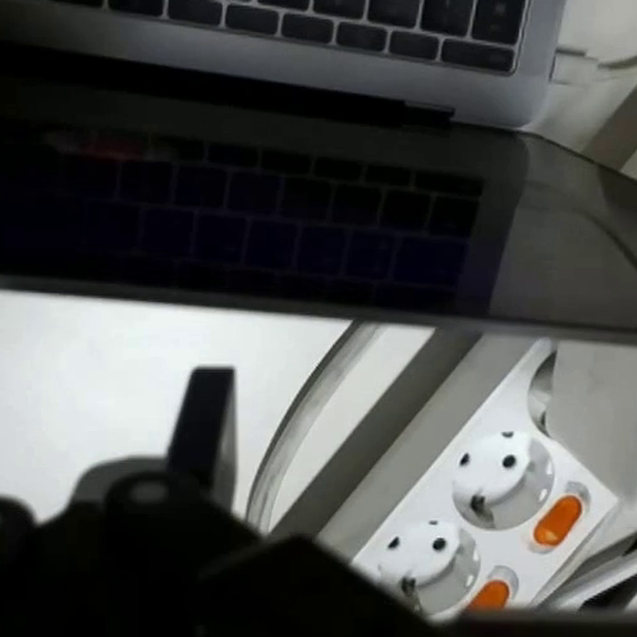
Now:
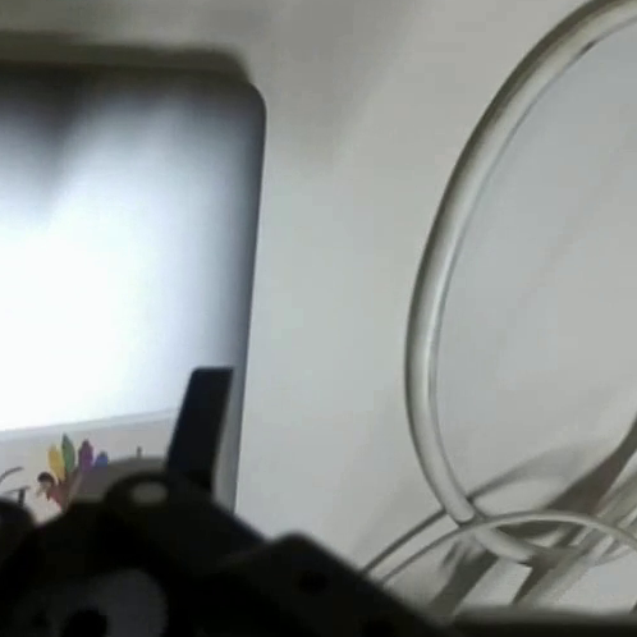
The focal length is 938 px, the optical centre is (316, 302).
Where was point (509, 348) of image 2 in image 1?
out of view
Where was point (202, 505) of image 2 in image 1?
on the gripper
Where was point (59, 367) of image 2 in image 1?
out of view
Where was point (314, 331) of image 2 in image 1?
out of view
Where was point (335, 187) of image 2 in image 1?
out of view
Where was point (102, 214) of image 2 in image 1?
out of view
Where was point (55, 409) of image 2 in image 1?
out of view
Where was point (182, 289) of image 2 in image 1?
out of view
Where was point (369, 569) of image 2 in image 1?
out of view
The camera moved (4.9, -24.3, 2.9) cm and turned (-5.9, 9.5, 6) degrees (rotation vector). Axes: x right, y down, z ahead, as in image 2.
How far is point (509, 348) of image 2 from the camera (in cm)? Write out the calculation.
Match in image 1: out of view, so can't triangulate
Estimated depth ≈ 31.7 cm
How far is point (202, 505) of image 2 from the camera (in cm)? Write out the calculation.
Match in image 1: it moves with the camera, so can't triangulate
Estimated depth ≈ 11.4 cm
